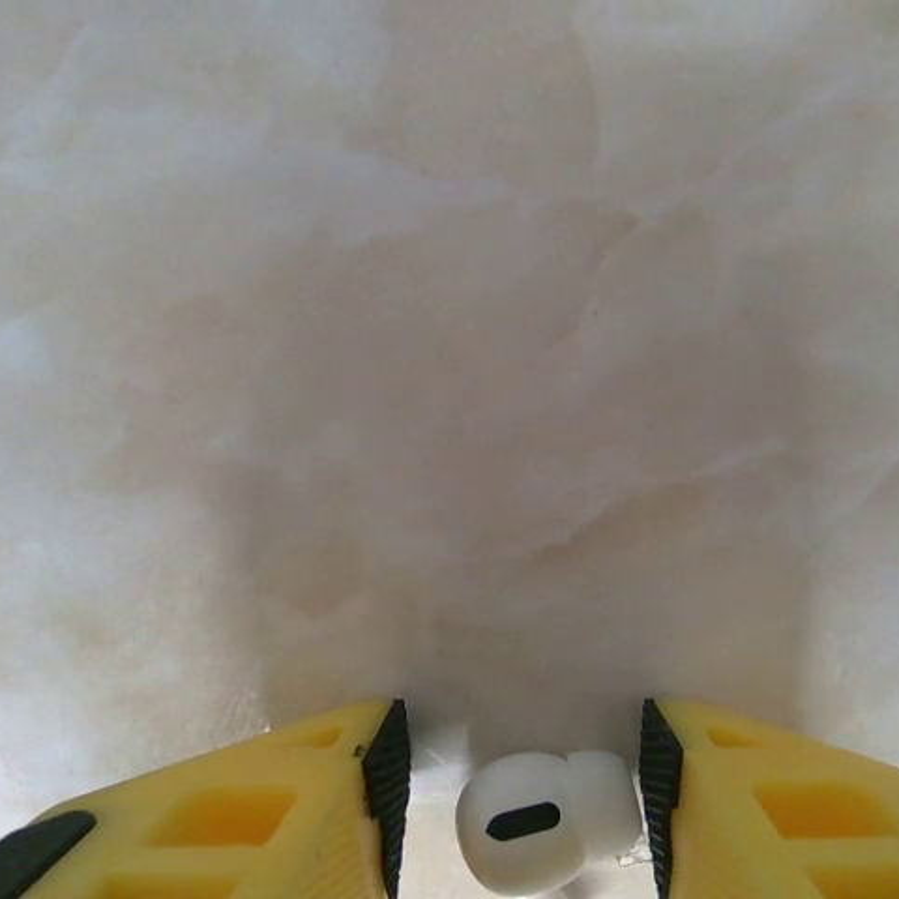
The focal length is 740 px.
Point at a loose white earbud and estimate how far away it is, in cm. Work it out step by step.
Location: (542, 819)
Edge pixels: (459, 841), (635, 797)
Span in the image = √((635 - 459)² + (841 - 797)²) = 181 px
True span ≈ 2.1 cm
Depth = focal length · true span / span in the image = 740 · 2.1 / 181 = 8.6 cm
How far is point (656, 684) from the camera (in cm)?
9.1
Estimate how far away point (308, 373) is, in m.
0.08
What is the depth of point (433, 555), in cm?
8.6
